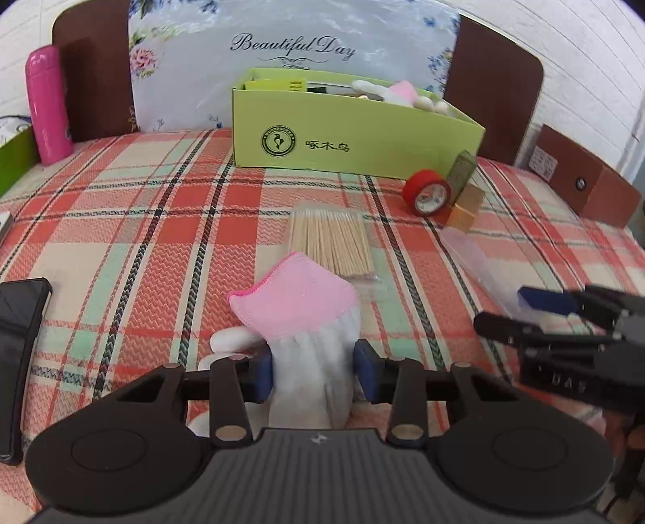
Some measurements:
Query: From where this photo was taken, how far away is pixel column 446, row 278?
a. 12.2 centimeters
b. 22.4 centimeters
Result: b. 22.4 centimeters
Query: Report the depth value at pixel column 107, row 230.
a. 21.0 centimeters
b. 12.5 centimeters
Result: a. 21.0 centimeters
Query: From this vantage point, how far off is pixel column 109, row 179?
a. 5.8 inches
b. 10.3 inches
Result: b. 10.3 inches
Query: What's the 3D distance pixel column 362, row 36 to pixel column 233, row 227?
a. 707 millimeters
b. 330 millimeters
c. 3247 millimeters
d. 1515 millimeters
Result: b. 330 millimeters
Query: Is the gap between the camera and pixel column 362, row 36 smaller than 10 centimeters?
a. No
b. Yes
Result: a. No
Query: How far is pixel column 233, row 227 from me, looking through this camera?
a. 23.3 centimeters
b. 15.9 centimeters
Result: a. 23.3 centimeters
